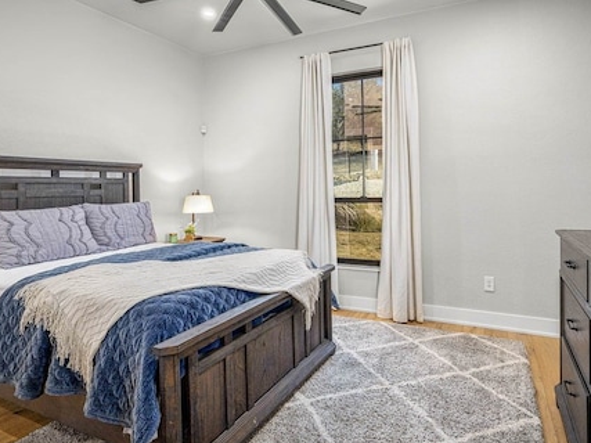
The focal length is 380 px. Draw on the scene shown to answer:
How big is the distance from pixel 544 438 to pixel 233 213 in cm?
357

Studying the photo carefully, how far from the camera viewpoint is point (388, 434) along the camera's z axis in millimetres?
1964

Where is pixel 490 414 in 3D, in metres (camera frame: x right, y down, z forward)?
(1.05, 1.02, 2.06)

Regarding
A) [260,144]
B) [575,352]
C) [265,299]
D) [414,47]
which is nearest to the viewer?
[575,352]

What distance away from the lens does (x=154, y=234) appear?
11.9 ft

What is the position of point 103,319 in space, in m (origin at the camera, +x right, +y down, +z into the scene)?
(-0.81, 0.41, 1.73)

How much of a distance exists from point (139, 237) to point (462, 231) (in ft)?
9.35

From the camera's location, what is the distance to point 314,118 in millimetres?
3877

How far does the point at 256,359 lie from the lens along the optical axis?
82.0 inches

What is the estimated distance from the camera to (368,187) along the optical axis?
394cm

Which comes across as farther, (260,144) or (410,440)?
(260,144)

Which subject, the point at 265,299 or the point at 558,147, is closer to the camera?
the point at 265,299

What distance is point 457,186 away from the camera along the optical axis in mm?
3353

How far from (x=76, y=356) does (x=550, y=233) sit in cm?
332

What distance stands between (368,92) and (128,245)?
268cm

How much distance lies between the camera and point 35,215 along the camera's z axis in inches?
111

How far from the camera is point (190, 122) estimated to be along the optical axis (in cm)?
458

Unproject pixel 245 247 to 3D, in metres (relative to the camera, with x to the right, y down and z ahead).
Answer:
(-0.37, 0.19, 3.02)

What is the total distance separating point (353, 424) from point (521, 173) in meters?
2.40

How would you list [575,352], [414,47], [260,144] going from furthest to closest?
[260,144] → [414,47] → [575,352]

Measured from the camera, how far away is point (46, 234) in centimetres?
279

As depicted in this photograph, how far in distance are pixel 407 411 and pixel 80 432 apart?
170cm

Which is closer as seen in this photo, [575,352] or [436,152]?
[575,352]
